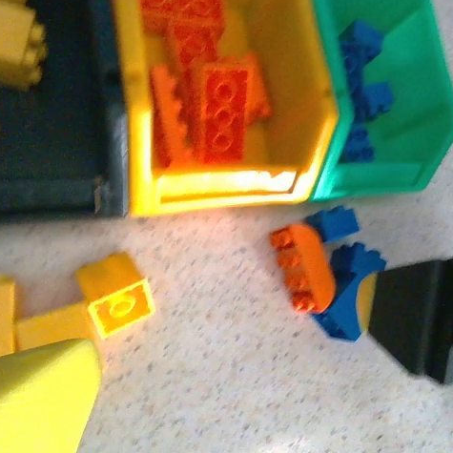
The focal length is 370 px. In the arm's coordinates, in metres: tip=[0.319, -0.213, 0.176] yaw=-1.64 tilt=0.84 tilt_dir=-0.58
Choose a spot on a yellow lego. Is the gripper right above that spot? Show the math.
Yellow lego: at (115, 290)
Where the gripper would land: (160, 330)
Offset right in the image ≈ -0.031 m
Offset up in the image ≈ 0.023 m
Image right, in the arm's axes = (cos(yaw), sin(yaw)) = (cos(-1.64), sin(-1.64)) = (-0.069, -0.998)
Image up, in the arm's axes = (-sin(yaw), cos(yaw)) = (0.998, -0.069)
Move = offset right × image right + offset up × image up = -0.031 × (-0.069, -0.998) + 0.023 × (0.998, -0.069) = (0.025, 0.029) m
Goal = tip + move = (0.319, -0.213) + (0.025, 0.029) = (0.344, -0.184) m
Length of the move = √(0.025² + 0.029²) = 0.038 m
Lined up (within 0.02 m)? 0.038 ≥ 0.02, so no
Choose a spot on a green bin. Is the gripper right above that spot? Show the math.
Green bin: at (412, 137)
Where the gripper would land: (160, 330)
Offset right in the image ≈ 0.189 m
Offset up in the image ≈ 0.156 m
Image right, in the arm's axes = (cos(yaw), sin(yaw)) = (cos(-1.64), sin(-1.64)) = (-0.069, -0.998)
Image up, in the arm's axes = (-sin(yaw), cos(yaw)) = (0.998, -0.069)
Move = offset right × image right + offset up × image up = 0.189 × (-0.069, -0.998) + 0.156 × (0.998, -0.069) = (0.143, -0.199) m
Goal = tip + move = (0.319, -0.213) + (0.143, -0.199) = (0.462, -0.412) m
Length of the move = √(0.143² + (-0.199)²) = 0.245 m
Lined up (within 0.02 m)? 0.245 ≥ 0.02, so no
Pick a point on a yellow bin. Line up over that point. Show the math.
Yellow bin: at (274, 26)
Where the gripper would land: (160, 330)
Offset right in the image ≈ 0.053 m
Offset up in the image ≈ 0.208 m
Image right, in the arm's axes = (cos(yaw), sin(yaw)) = (cos(-1.64), sin(-1.64)) = (-0.069, -0.998)
Image up, in the arm's axes = (-sin(yaw), cos(yaw)) = (0.998, -0.069)
Move = offset right × image right + offset up × image up = 0.053 × (-0.069, -0.998) + 0.208 × (0.998, -0.069) = (0.204, -0.067) m
Goal = tip + move = (0.319, -0.213) + (0.204, -0.067) = (0.523, -0.280) m
Length of the move = √(0.204² + (-0.067)²) = 0.215 m
Lined up before the move (within 0.02 m)? 0.215 ≥ 0.02, so no
